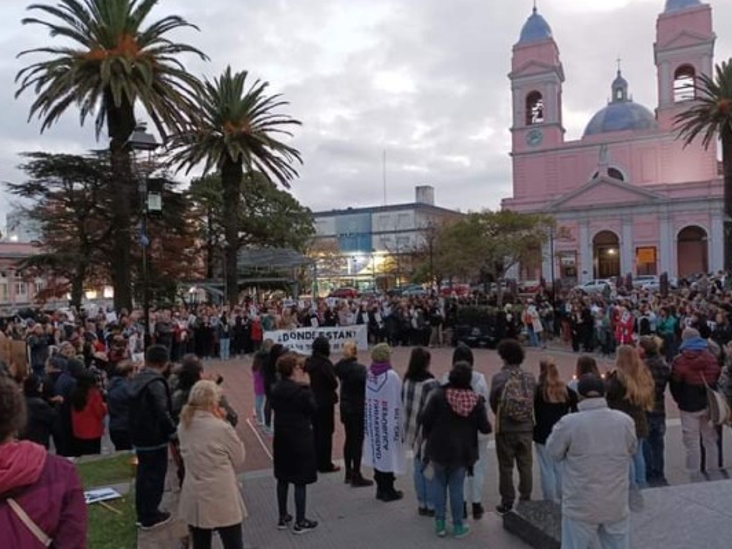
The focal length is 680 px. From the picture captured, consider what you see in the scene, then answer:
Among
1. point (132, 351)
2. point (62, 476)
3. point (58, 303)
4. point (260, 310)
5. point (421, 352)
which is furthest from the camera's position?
point (58, 303)

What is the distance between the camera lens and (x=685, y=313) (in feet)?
61.1

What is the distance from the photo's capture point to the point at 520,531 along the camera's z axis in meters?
6.50

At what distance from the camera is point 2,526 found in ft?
7.84

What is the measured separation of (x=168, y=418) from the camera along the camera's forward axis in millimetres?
6481

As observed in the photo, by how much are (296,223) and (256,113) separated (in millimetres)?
22688

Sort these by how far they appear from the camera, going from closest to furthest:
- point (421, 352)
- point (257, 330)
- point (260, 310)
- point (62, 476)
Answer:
point (62, 476)
point (421, 352)
point (257, 330)
point (260, 310)

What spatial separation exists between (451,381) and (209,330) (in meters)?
18.3

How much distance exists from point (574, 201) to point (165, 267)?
44100mm

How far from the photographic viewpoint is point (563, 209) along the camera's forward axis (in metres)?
69.6

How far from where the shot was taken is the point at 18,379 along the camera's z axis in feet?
26.8

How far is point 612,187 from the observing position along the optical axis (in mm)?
67871

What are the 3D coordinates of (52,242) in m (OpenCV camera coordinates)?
(-17.87, -1.81, 38.31)

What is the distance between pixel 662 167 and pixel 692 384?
6836 cm

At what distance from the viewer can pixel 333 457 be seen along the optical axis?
10229 millimetres

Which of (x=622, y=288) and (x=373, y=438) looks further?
(x=622, y=288)

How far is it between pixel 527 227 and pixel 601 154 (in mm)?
25624

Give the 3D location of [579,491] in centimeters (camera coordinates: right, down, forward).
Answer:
(147, 150, 470)

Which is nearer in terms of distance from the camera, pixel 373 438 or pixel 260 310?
pixel 373 438

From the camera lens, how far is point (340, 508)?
766 cm

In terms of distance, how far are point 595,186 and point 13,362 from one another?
66.8 meters

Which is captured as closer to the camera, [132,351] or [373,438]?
[373,438]

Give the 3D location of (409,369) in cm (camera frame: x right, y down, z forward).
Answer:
(49, 109, 776)
